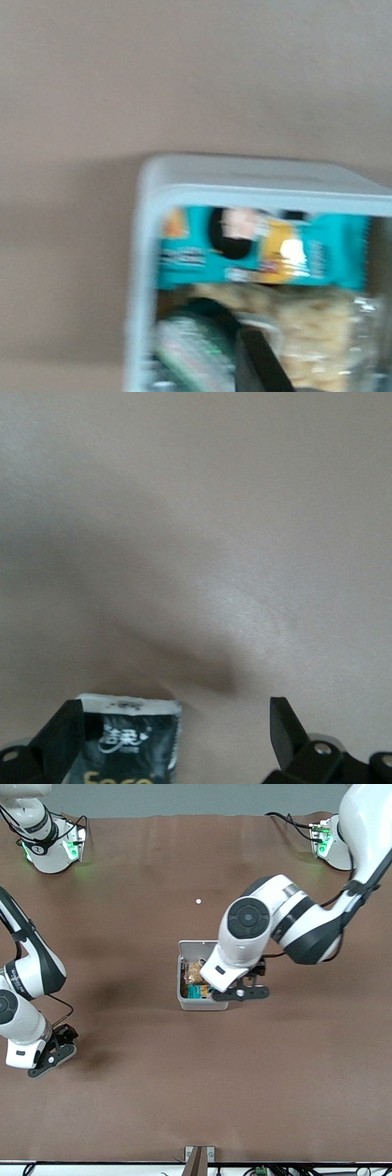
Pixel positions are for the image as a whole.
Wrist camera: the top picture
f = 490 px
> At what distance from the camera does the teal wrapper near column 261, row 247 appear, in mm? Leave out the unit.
254
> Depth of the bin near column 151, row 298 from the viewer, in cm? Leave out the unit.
24.7
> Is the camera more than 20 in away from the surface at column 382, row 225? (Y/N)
N
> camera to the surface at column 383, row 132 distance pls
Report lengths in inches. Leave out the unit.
14.1
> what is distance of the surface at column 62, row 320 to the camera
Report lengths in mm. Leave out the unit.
370
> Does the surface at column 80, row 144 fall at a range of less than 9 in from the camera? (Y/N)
N
